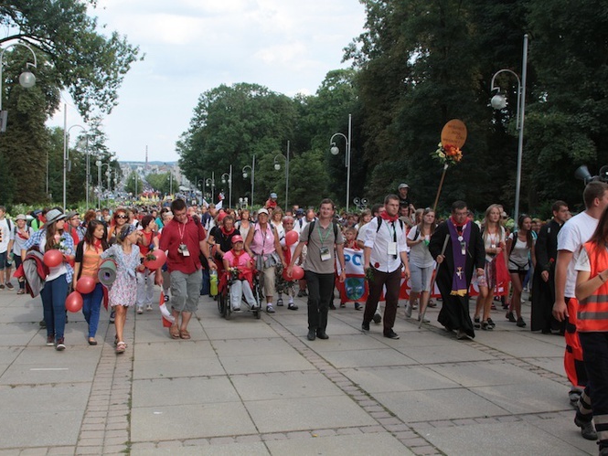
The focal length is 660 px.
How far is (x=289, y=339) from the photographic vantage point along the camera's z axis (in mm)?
9201

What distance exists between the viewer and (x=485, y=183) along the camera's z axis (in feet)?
125

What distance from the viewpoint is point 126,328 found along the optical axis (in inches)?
396

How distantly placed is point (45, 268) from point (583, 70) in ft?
74.9

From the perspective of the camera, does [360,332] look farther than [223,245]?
No

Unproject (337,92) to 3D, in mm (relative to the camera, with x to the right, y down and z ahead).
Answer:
(4083, -16348, 79763)

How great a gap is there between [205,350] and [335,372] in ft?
6.56

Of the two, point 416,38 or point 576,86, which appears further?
point 416,38

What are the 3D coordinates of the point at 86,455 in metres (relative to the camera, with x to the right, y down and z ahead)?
(-1.56, 1.63, 4.71)

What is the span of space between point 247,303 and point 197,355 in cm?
306

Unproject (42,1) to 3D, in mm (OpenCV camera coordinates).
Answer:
(-12799, -11098, 32081)

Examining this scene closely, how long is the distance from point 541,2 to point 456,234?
2110 cm

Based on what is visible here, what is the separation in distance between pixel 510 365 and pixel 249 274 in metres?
4.71

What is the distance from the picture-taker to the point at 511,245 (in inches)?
429

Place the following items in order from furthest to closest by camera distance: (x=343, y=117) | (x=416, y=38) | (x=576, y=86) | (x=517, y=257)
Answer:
(x=343, y=117) → (x=416, y=38) → (x=576, y=86) → (x=517, y=257)

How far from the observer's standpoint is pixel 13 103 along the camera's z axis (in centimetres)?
5670

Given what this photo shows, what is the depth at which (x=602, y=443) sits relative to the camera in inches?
179

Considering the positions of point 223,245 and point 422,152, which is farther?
point 422,152

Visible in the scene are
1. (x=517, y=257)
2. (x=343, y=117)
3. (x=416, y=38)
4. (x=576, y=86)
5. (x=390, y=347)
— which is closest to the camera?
(x=390, y=347)

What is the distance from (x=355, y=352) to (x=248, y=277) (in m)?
3.12

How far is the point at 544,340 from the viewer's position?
30.6 feet

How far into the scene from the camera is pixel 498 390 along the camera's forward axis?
6.49 metres

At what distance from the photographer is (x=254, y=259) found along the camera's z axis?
1181cm
